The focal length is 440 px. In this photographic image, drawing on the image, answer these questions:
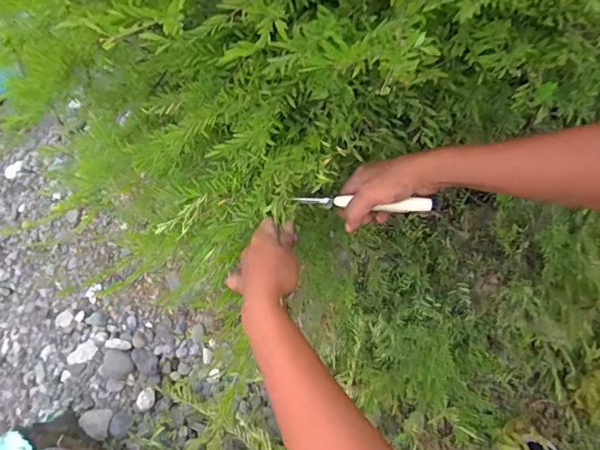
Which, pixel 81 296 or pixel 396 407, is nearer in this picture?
pixel 396 407

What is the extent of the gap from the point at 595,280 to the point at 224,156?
36.69 inches

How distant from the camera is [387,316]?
1.006 metres

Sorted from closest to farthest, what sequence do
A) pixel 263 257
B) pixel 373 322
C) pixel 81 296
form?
pixel 263 257, pixel 373 322, pixel 81 296

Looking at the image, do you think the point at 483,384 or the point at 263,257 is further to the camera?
the point at 483,384

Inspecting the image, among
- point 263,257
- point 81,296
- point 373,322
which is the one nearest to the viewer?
point 263,257

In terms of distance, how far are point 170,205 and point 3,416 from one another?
1018mm

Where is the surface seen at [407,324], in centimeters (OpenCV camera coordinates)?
(25.0, 23.2, 101.6)

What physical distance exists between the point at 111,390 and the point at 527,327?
1.025 m

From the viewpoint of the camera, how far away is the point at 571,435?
3.245 feet

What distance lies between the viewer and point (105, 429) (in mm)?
1021

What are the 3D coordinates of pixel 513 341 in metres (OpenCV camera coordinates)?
(0.525, 0.286, 1.061)

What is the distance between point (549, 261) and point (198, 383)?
894 mm

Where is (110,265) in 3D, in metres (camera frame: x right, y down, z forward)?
(-0.487, 0.106, 1.149)

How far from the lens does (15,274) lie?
123.3cm

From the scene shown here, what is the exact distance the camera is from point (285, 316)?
0.389 metres

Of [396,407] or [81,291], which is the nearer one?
[396,407]

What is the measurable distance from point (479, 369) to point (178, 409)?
0.726 m

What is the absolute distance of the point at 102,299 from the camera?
113.5 centimetres

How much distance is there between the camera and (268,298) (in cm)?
39.9

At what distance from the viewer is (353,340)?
1067 millimetres

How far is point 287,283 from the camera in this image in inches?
16.55

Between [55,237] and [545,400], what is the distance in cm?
131.1
